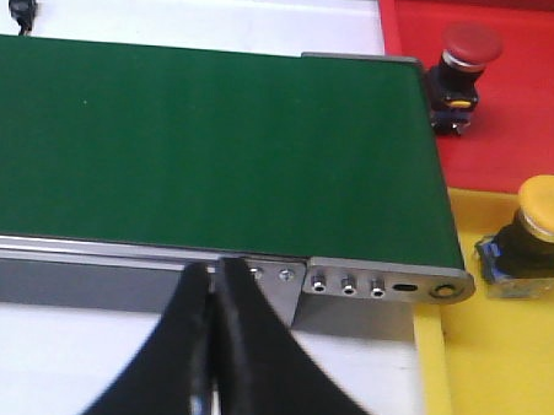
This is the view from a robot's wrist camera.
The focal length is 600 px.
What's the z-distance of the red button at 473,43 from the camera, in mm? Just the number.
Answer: 391
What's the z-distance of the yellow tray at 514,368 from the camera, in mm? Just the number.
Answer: 328
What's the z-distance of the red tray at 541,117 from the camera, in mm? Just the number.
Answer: 456
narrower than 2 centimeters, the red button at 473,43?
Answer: no
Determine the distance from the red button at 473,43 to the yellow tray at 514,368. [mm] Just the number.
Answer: 196
